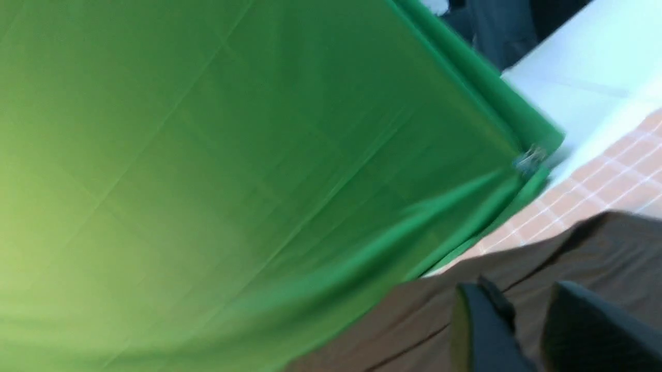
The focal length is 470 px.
nearer to lens (the spot at pixel (179, 305) / the pink coffee tablecloth located at (610, 176)) = The pink coffee tablecloth located at (610, 176).
the spot at pixel (419, 45) camera range = 61 cm.
the spot at pixel (192, 45) z-depth = 63 cm.
the spot at pixel (646, 63) camera distance = 76 cm.
depth to the spot at pixel (202, 270) = 75 cm.
